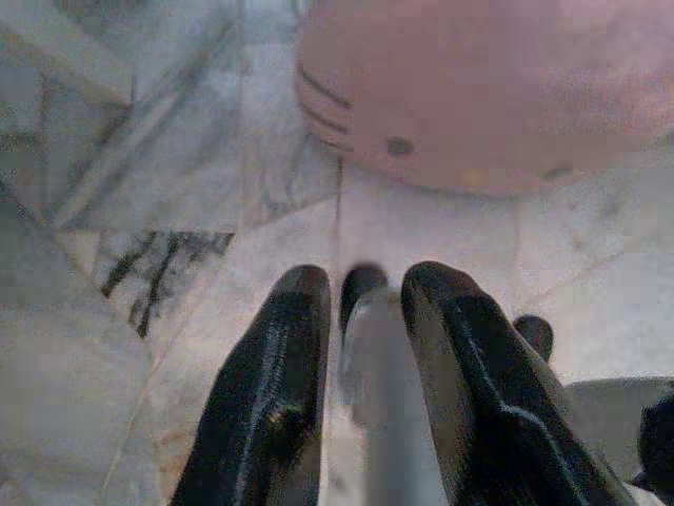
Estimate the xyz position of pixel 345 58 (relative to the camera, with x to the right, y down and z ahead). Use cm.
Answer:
(0.5, -17.2, 38.1)

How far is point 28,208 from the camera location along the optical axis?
2.083 feet

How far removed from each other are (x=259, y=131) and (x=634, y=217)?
56.5 centimetres

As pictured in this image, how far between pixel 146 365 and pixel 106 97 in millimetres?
386

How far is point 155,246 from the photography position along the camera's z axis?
63.2 cm

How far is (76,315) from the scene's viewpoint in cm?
63.5

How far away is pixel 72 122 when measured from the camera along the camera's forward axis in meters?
0.64

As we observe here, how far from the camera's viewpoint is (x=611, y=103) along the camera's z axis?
365 millimetres

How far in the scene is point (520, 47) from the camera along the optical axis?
329 mm

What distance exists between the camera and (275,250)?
0.63 metres

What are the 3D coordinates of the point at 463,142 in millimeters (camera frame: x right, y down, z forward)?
(124, -110, 432)

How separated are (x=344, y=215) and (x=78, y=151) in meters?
0.41

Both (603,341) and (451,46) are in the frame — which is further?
(603,341)

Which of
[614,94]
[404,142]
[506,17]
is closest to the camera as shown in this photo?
[506,17]

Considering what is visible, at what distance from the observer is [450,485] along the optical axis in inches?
2.93

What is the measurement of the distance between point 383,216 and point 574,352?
0.35 metres

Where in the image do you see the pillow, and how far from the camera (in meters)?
(474, 96), 0.373 meters

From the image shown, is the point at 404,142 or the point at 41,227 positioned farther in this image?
the point at 41,227
